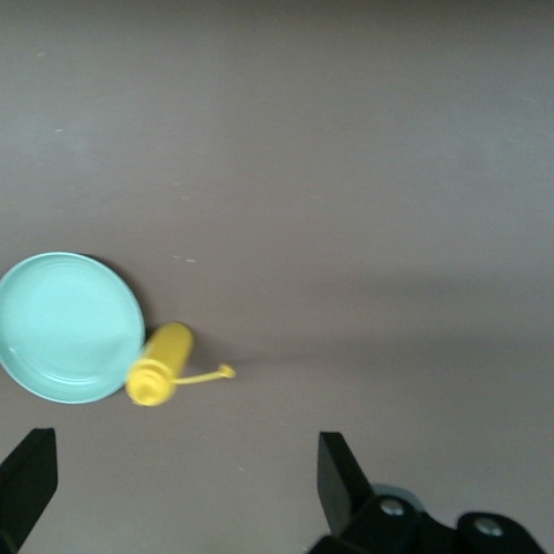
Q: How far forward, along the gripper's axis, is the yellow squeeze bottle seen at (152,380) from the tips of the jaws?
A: Estimated 25.8 centimetres.
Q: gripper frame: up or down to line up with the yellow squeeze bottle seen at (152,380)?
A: It's down in the gripper's frame.
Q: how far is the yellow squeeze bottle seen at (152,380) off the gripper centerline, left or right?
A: Something like 5.2 centimetres to the left.
